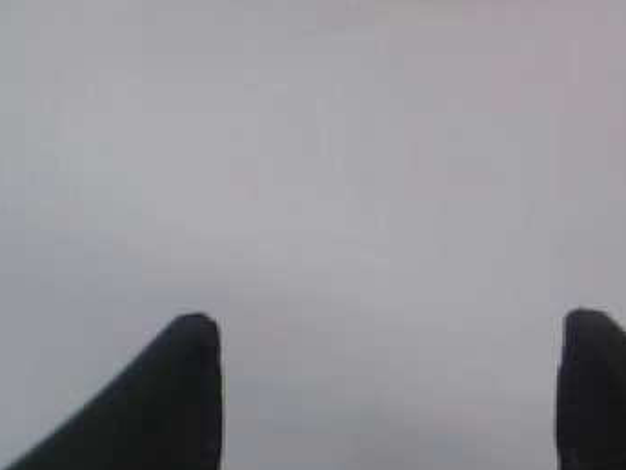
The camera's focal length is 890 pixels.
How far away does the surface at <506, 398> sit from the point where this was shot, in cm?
roughly 30.5 cm
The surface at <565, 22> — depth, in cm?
roughly 31.3 cm
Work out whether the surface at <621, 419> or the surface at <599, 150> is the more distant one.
the surface at <599, 150>
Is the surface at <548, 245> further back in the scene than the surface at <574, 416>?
yes
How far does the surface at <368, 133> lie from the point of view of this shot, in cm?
roughly 30.5 cm
